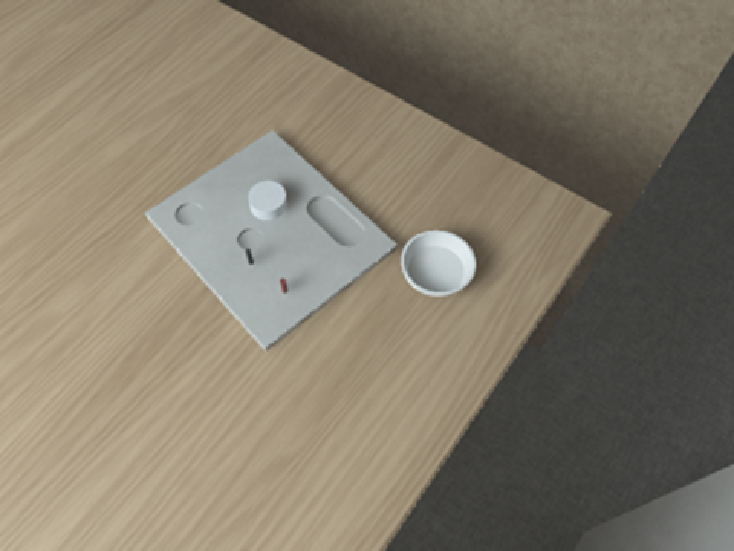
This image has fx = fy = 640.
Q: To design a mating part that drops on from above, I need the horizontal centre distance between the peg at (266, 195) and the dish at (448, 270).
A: 163 mm
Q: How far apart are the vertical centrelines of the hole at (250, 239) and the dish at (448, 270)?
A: 166 mm
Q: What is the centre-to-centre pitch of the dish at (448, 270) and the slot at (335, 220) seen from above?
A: 101 mm
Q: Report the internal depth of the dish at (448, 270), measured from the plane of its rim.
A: 14 mm
